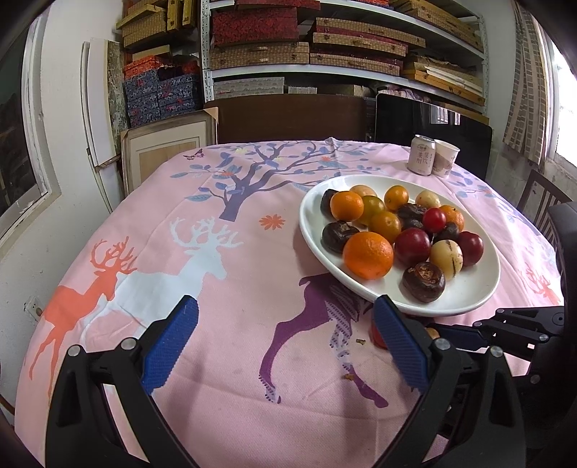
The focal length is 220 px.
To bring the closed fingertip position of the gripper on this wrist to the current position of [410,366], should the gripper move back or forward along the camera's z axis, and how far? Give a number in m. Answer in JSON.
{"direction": "back", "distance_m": 0.065}

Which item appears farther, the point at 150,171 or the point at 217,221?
the point at 150,171

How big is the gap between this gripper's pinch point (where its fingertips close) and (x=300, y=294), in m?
0.064

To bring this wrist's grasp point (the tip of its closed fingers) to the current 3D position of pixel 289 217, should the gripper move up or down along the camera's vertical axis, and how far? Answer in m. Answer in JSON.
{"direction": "up", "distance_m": 0.060}

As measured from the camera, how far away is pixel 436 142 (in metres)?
0.408

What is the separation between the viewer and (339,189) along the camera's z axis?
0.298m

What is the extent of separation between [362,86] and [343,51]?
25.3cm

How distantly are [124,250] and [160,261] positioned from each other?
0.070m

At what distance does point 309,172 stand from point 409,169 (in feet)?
0.859

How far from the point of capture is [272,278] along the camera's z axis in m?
0.207

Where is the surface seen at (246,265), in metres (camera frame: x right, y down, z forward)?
(-0.039, 0.028, 0.220)

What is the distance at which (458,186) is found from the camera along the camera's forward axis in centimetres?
39.3

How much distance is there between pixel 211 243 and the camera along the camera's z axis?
0.803 ft

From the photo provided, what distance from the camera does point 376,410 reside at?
107 mm

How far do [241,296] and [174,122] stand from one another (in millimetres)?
1219

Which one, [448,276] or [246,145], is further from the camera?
[246,145]

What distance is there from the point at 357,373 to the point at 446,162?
0.520m

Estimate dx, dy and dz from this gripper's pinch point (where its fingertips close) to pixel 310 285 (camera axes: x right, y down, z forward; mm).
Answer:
(23, 9, 69)

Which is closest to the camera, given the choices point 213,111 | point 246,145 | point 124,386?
point 124,386

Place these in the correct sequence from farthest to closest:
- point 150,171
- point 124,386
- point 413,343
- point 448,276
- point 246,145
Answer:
point 150,171 → point 246,145 → point 448,276 → point 413,343 → point 124,386

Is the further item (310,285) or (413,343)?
(310,285)

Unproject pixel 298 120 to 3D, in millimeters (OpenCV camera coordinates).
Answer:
(71, -627, 1077)

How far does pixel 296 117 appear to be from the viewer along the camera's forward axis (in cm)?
106.8

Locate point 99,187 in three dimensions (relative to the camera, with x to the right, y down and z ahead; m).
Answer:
(-1.096, -0.294, 0.942)

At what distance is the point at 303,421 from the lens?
0.105 m

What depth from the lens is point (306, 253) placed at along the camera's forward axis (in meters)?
0.233

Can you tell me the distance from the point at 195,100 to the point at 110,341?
1.339 m
